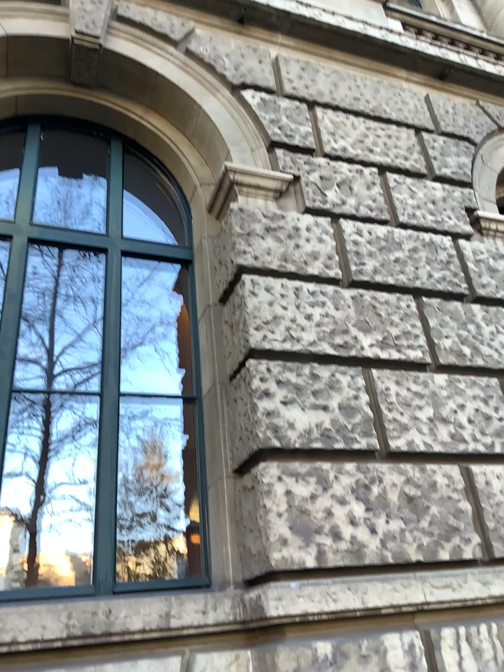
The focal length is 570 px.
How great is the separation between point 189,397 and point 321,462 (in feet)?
3.20

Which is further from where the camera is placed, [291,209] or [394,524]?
[291,209]

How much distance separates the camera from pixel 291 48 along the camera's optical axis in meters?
4.32

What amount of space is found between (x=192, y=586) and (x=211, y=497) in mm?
410

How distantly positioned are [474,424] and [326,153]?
199 cm

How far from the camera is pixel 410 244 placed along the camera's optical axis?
3.63 meters

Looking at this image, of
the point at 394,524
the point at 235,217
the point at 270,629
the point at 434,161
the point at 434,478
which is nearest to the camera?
the point at 270,629

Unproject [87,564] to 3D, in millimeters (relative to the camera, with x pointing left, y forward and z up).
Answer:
(776, 2720, -1078)

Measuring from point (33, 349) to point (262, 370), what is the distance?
4.24ft

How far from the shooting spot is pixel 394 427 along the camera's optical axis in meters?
2.90

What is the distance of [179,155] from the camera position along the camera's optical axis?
3869 millimetres

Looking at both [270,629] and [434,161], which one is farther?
[434,161]

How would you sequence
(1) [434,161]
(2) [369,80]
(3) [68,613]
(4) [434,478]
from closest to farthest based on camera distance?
(3) [68,613] → (4) [434,478] → (1) [434,161] → (2) [369,80]

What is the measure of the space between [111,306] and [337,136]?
196cm

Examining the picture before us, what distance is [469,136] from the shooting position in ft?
14.9

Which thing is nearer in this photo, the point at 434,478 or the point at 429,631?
the point at 429,631

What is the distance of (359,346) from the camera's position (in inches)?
120

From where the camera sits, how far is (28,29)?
346 centimetres

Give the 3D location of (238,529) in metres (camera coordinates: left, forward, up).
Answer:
(0.06, 2.67, -0.90)

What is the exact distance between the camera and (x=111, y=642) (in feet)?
7.55

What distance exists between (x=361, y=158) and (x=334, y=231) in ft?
2.56

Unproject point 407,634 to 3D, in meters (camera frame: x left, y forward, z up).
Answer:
(-0.64, 2.37, -1.23)

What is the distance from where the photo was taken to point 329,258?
3324 millimetres
